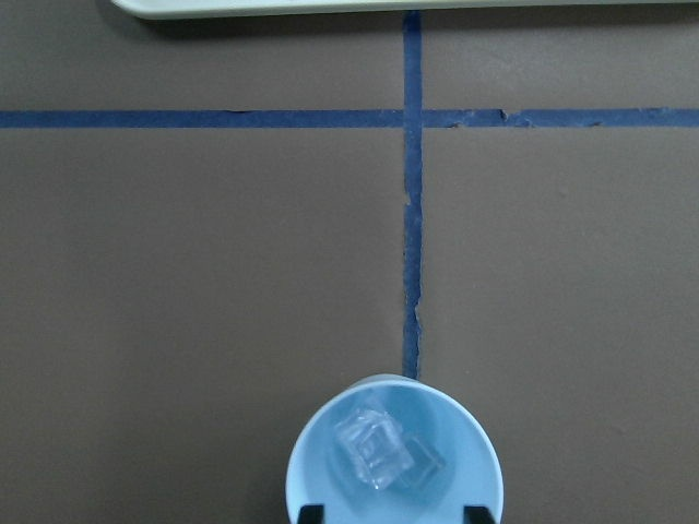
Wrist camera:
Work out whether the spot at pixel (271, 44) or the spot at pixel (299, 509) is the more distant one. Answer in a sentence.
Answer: The spot at pixel (271, 44) is the farther one.
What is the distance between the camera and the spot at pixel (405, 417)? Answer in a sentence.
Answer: The depth is 254 mm.
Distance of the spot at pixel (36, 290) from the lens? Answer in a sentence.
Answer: It's about 274 mm away.
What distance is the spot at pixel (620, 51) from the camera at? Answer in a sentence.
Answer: It's about 271 mm away.
